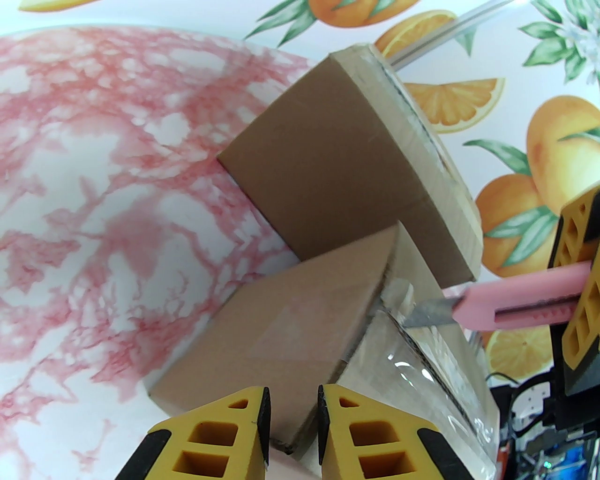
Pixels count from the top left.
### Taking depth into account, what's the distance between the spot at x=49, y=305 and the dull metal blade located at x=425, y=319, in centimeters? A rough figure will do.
Measured point to point, the spot at x=49, y=305 and the dull metal blade located at x=425, y=319 are 23 cm apart.

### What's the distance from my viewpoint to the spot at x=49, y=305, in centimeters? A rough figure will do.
The spot at x=49, y=305 lies at roughly 16 cm from the camera.

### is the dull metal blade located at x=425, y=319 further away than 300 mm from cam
no

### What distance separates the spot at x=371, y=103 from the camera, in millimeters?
The spot at x=371, y=103 sits 205 mm from the camera.

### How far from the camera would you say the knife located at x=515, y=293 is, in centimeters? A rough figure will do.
The camera sees the knife located at x=515, y=293 at a depth of 9 cm.

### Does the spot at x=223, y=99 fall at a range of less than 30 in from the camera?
yes

